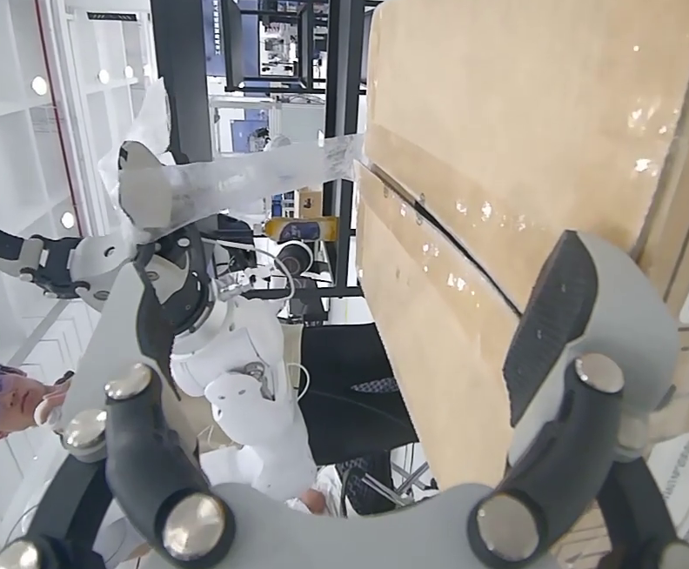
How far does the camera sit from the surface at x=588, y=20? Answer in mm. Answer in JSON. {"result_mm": 87}
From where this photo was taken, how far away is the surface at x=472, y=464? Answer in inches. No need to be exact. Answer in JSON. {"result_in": 7}
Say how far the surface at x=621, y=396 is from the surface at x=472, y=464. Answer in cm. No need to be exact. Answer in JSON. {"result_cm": 13}
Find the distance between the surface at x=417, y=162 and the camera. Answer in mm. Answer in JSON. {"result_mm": 224}
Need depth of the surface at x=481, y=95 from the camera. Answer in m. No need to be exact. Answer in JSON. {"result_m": 0.15}
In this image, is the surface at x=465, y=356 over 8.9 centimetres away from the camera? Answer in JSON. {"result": true}
